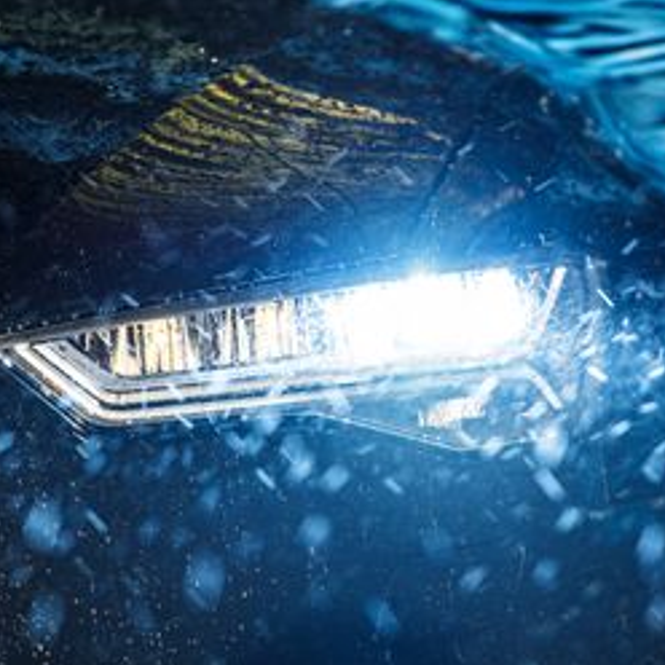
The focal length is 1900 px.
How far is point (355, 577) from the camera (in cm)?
161.6
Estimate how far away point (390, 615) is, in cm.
162.1
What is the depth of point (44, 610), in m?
1.624
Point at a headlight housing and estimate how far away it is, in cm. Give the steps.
Position in the image: (323, 352)
Edges: (1, 357), (585, 325)
Size in pixels = √((585 − 1)² + (357 − 325)²) = 585 px
Real size ≈ 49.0 cm
Depth = focal length × real size / size in pixels = 1900 × 49.0 / 585 = 159.1 cm
